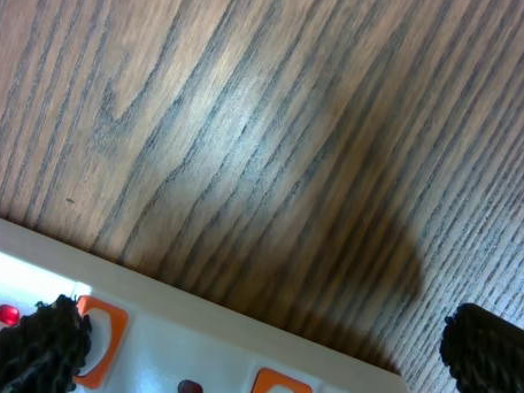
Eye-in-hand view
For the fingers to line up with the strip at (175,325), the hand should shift 27 mm to the left.
